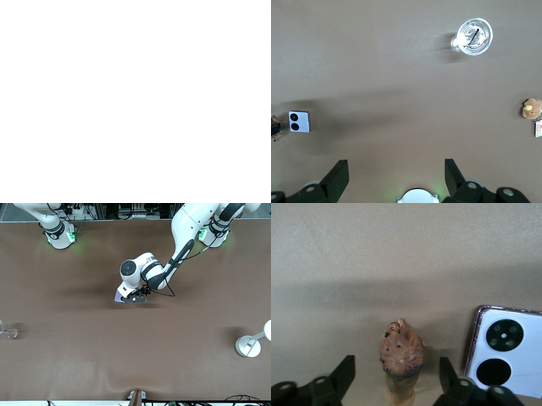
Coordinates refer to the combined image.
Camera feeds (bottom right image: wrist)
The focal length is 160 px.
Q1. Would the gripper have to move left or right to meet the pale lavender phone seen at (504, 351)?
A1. Hmm, right.

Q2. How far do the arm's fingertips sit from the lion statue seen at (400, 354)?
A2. The lion statue seen at (400, 354) is 2.6 in away.

